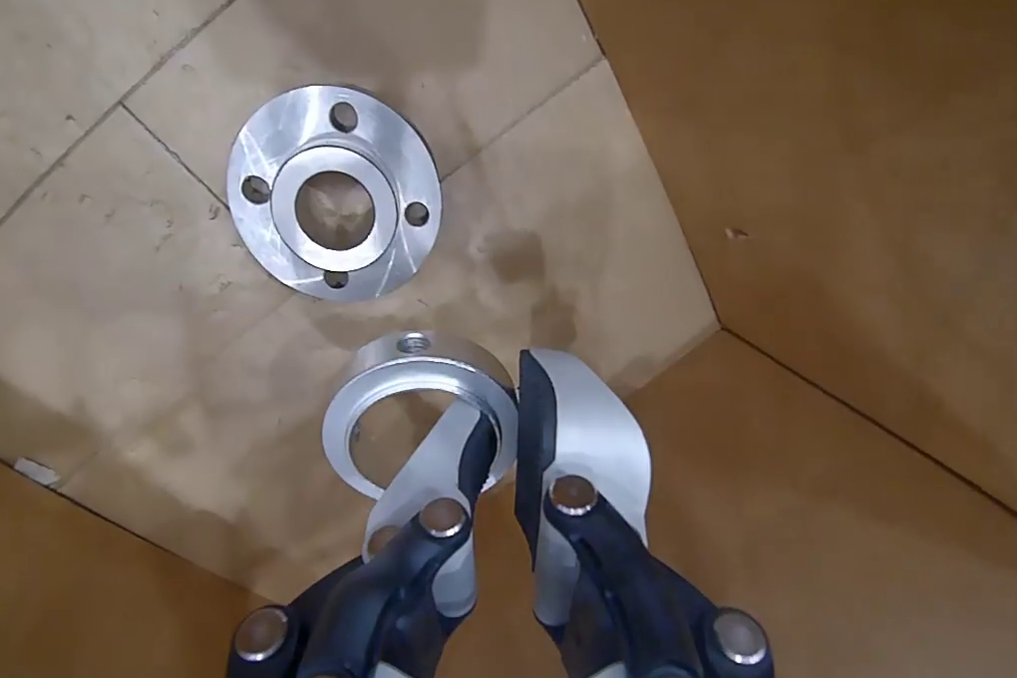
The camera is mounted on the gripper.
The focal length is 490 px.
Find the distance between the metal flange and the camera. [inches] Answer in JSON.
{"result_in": 5.3}
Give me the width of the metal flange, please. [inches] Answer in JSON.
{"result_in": 2.1}
